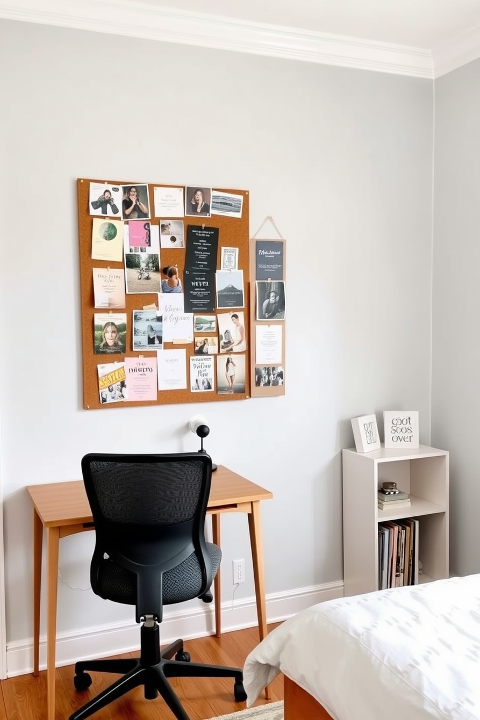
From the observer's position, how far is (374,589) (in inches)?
122

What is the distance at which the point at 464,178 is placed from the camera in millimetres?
3267

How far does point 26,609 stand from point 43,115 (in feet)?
6.54

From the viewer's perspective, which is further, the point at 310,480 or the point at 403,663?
the point at 310,480

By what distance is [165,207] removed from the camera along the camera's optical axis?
115 inches

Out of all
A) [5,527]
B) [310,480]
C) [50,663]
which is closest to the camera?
[50,663]

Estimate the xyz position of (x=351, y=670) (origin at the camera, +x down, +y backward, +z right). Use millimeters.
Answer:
(735, -1587, 263)

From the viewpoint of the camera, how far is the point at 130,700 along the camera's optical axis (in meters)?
2.52

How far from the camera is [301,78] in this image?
3156mm

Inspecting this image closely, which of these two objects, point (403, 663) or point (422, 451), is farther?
point (422, 451)

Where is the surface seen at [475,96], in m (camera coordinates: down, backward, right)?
(-1.23, -3.18, 1.10)

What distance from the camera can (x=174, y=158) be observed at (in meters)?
2.94

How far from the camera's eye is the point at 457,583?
1.95m

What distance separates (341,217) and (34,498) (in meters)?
1.90

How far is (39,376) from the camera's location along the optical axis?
2.74m

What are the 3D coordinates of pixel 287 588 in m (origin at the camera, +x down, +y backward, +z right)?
(1.11, -3.25, 0.23)

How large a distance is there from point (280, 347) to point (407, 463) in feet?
3.19

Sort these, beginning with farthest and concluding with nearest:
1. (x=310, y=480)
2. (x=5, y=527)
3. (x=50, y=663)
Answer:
(x=310, y=480) → (x=5, y=527) → (x=50, y=663)

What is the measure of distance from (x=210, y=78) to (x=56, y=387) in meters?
1.50

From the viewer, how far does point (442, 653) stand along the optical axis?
1545 mm

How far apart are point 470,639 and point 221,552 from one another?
1.41 m

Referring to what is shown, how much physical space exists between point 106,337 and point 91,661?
4.15ft

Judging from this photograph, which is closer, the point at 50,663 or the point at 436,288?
the point at 50,663
